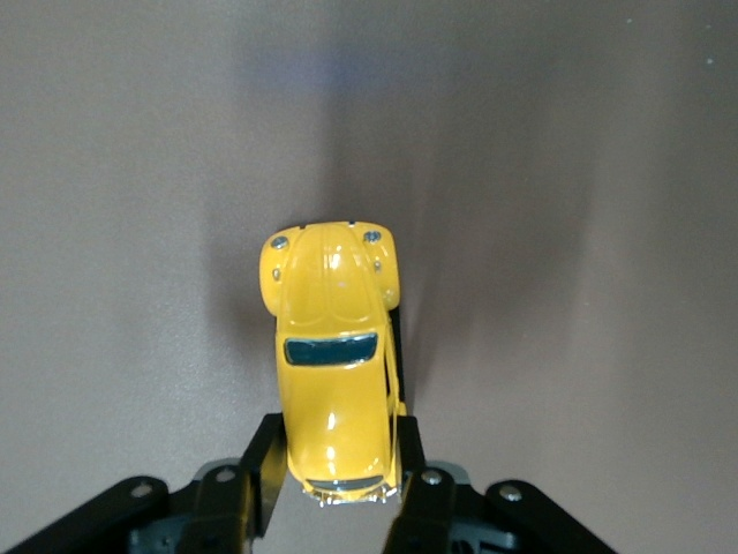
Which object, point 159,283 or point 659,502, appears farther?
point 659,502

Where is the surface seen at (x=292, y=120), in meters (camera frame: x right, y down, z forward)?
(-0.029, -0.057, 0.161)

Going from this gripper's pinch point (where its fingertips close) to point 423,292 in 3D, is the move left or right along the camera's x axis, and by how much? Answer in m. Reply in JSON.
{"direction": "right", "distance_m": 0.031}

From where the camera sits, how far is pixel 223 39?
0.505 ft

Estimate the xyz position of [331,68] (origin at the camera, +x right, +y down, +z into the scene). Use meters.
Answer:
(-0.014, -0.075, 0.159)

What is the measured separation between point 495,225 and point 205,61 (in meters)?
0.122

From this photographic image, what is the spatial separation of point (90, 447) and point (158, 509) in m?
0.096

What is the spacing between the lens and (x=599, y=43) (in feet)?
0.542

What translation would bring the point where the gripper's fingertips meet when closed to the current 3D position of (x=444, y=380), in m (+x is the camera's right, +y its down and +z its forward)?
(0.041, -0.017, 0.023)

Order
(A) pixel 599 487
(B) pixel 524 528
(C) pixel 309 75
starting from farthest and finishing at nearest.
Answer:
(A) pixel 599 487
(C) pixel 309 75
(B) pixel 524 528

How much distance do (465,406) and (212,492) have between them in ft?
0.369

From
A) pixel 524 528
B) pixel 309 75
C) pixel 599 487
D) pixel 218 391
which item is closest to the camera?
pixel 524 528

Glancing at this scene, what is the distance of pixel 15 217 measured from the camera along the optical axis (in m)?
0.159

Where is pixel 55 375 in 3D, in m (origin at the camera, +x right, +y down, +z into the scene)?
(-0.123, 0.038, 0.172)

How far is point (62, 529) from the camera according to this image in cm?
9.6

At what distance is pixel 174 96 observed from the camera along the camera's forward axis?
0.512 feet

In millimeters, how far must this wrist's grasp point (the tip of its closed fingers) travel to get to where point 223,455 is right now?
57

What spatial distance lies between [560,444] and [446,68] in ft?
0.541

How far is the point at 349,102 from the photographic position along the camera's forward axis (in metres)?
0.162

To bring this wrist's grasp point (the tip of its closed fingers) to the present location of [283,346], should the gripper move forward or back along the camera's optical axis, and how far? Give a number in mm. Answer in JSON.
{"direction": "back", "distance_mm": 20}

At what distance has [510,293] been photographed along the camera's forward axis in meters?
0.181

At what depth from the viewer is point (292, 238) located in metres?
0.153

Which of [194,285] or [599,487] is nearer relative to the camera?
[194,285]

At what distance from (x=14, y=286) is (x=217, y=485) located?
0.386 ft

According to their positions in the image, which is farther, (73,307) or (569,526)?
(73,307)

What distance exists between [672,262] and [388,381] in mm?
132

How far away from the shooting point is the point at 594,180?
0.575ft
